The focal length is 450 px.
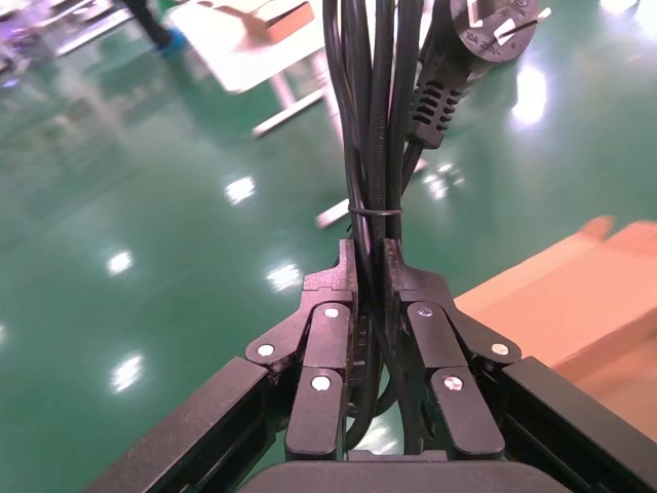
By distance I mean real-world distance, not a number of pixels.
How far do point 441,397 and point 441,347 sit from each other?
17 mm

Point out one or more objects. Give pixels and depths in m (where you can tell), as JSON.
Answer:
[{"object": "box", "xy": [625, 307], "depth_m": 0.407}, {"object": "bundled cord", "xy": [375, 112]}]

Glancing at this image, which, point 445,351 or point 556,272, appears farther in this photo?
point 556,272

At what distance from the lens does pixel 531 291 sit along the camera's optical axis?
1.669 feet

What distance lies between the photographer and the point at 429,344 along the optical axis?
0.347 feet

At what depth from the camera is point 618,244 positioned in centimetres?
50.8

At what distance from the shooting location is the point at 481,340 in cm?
10.9

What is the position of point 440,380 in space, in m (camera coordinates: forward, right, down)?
(0.094, 0.024, 0.029)

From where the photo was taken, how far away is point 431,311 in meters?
0.120

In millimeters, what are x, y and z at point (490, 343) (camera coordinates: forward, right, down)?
(108, 40, 24)

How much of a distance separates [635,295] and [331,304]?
0.415m

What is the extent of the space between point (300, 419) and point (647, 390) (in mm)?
436

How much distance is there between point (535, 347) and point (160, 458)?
1.365 feet

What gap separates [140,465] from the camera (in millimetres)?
77

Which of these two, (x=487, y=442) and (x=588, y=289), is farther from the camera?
(x=588, y=289)

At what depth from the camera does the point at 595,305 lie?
43.1 centimetres

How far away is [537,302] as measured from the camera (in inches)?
19.06
